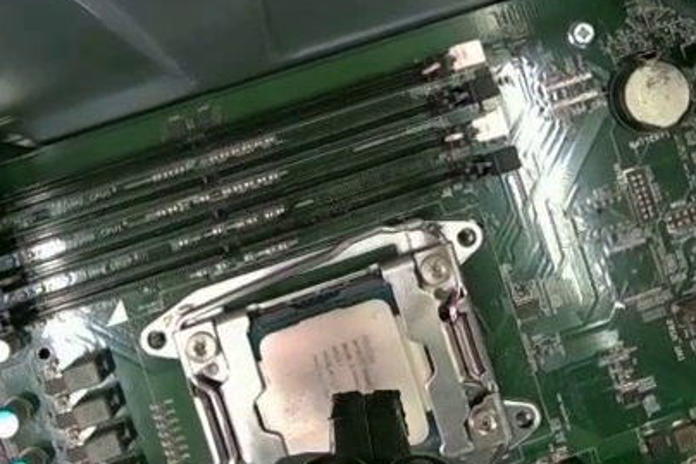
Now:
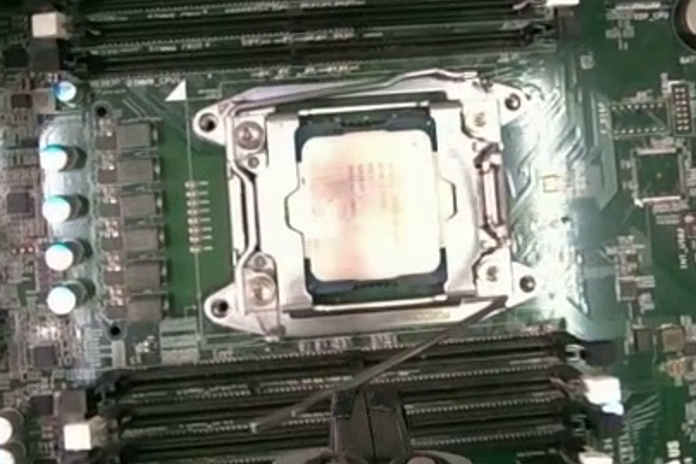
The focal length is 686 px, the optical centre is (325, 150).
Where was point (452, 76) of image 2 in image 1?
[397, 229]
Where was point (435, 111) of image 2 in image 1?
[387, 271]
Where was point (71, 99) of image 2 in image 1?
[6, 356]
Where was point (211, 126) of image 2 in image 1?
[160, 342]
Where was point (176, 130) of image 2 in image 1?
[126, 355]
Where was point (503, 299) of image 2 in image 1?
[504, 444]
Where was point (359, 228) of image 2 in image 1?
hidden
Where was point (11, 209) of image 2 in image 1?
out of view
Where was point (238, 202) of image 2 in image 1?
[208, 416]
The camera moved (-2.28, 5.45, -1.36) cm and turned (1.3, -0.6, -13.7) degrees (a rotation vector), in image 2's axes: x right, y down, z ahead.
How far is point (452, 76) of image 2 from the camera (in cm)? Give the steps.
Same point in image 1: (397, 229)
Lens distortion: small
Without the rotation = (397, 229) rotated by (-1.3, 0.6, 13.7) degrees = (382, 261)
Parallax in y = 261 − 76 = 185 px
Pixels from centre = 261 − 150 = 111 px
Depth = (focal length × move down − pixels from centre × move ahead) / parallax = (686 × 5.45 − 111 × (-1.36)) / 185 = (3738.7 − (-150.96)) / 185 = 3889.66 / 185 = 21.0 cm
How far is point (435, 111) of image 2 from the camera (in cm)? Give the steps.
Same point in image 1: (387, 271)
Lens distortion: small
Without the rotation = (387, 271) rotated by (-1.3, 0.6, 13.7) degrees = (362, 299)
Parallax in y = 299 − 111 = 188 px
Pixels from centre = 299 − 150 = 149 px
Depth = (focal length × move down − pixels from centre × move ahead) / parallax = (686 × 5.45 − 149 × (-1.36)) / 188 = (3738.7 − (-202.64)) / 188 = 3941.34 / 188 = 21.0 cm
